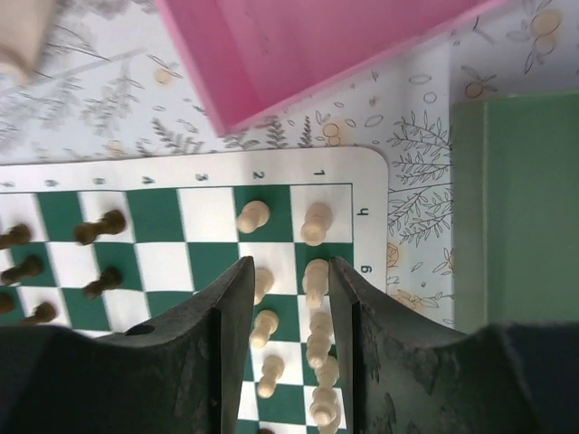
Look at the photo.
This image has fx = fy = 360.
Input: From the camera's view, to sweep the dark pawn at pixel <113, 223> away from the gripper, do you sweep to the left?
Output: yes
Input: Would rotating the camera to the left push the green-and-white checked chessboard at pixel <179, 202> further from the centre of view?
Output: no
